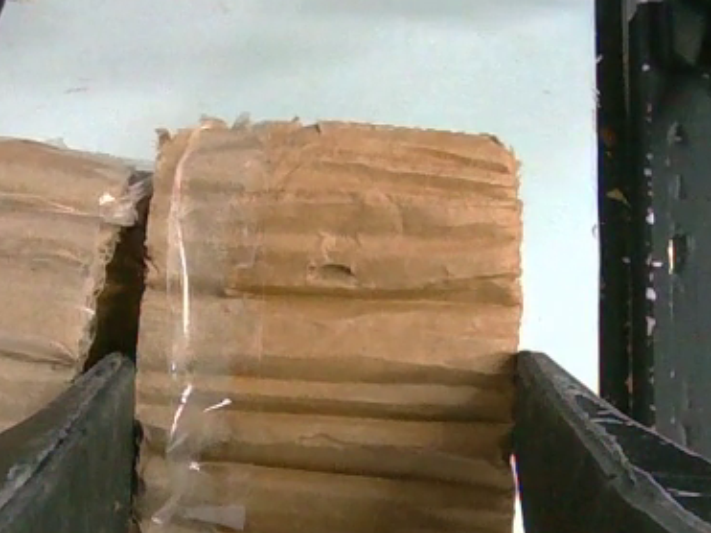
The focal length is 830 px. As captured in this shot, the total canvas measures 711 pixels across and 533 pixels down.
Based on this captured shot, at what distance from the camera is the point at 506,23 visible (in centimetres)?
37.4

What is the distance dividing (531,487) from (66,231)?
9.3cm

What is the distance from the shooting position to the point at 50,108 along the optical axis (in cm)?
37.0

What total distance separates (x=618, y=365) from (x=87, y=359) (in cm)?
25.6

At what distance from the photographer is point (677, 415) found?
13.29 inches

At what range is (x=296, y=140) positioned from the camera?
0.488 ft

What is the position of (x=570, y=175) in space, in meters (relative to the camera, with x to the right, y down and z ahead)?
(0.093, -0.040, 0.360)

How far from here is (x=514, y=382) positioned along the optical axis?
139 millimetres

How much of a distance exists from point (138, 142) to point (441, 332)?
0.849ft

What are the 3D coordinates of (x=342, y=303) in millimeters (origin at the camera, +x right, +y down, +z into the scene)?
(-2, 6, 142)

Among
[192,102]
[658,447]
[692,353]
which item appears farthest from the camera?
[192,102]

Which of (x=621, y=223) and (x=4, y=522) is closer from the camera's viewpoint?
(x=4, y=522)

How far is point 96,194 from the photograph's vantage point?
0.496 ft

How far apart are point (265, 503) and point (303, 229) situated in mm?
47

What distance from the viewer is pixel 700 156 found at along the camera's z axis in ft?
1.167

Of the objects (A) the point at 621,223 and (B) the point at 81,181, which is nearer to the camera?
(B) the point at 81,181

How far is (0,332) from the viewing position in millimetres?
146

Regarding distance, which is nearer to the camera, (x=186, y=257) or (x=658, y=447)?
(x=658, y=447)

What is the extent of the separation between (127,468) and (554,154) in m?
0.279

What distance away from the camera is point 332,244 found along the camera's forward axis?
0.469ft

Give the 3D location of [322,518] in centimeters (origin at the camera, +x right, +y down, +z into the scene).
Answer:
(-0.6, 4.2, 13.8)

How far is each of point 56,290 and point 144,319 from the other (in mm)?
19

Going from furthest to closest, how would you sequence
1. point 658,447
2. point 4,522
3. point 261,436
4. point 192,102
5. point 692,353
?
1. point 192,102
2. point 692,353
3. point 261,436
4. point 658,447
5. point 4,522
